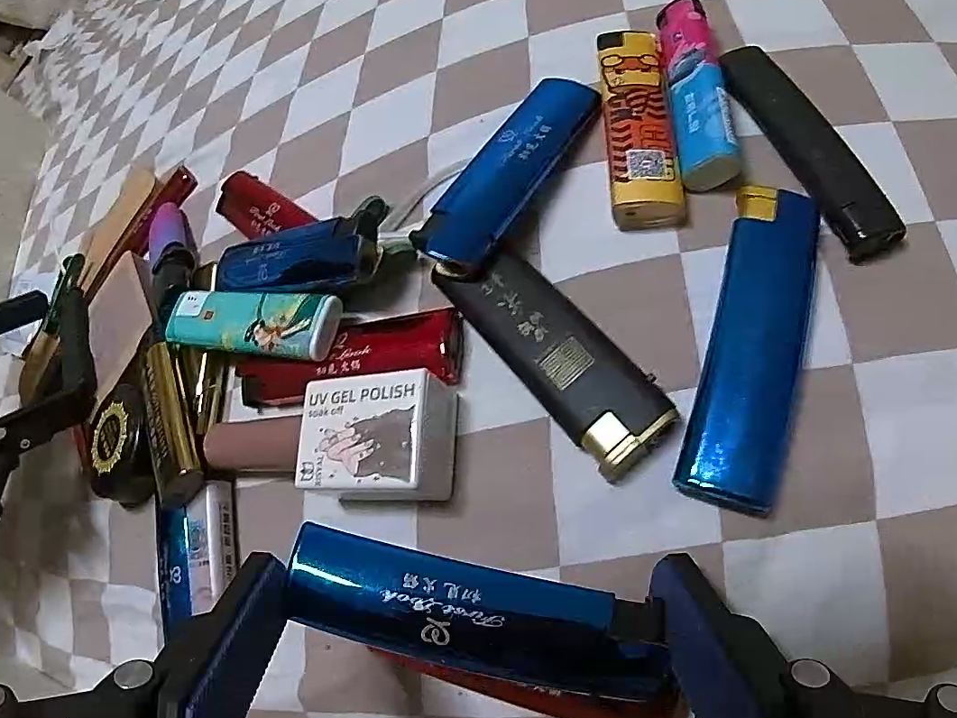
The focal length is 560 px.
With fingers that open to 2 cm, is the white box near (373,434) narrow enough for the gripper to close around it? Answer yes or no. no
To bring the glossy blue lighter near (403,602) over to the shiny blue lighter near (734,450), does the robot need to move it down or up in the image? up
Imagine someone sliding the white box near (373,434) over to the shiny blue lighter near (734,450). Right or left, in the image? right
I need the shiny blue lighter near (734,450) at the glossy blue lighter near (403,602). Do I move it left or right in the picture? left
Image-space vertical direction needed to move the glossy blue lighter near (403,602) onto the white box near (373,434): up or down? up
